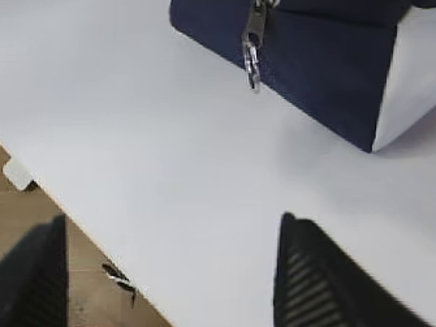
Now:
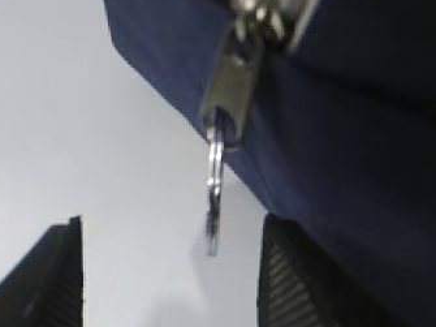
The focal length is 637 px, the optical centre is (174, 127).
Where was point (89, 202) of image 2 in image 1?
[175, 107]
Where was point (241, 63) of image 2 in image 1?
[258, 14]
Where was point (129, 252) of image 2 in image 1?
[204, 126]
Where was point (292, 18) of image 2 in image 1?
out of view
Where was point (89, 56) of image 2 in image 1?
[150, 33]
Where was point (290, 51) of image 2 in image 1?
[276, 6]
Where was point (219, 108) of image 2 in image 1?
[250, 34]
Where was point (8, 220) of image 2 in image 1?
[137, 126]
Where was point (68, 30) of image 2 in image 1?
[133, 21]
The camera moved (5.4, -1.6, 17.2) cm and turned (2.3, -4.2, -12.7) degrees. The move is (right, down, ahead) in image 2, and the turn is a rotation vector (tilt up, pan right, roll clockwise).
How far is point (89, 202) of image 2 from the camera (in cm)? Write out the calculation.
Match in image 1: (175, 107)
Lens distortion: small
Without the rotation = (175, 107) rotated by (-2.3, 4.2, 12.7) degrees = (223, 138)
Parallax in x = 223 - 89 = 134 px
Pixels from centre = 223 - 174 = 49 px
Depth = (focal length · move right - pixels from centre · move ahead) / parallax = (637 · 5.4 - 49 · 17.2) / 134 = (3439.8 - 842.8) / 134 = 2597 / 134 = 19.4 cm
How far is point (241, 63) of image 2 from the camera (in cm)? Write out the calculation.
Match in image 1: (258, 14)
Lens distortion: small
Without the rotation = (258, 14) rotated by (-2.3, 4.2, 12.7) degrees = (325, 65)
Parallax in x = 325 - 241 = 84 px
Pixels from centre = 325 - 174 = 151 px
Depth = (focal length · move right - pixels from centre · move ahead) / parallax = (637 · 5.4 - 151 · 17.2) / 84 = (3439.8 - 2597.2) / 84 = 842.6 / 84 = 10.0 cm
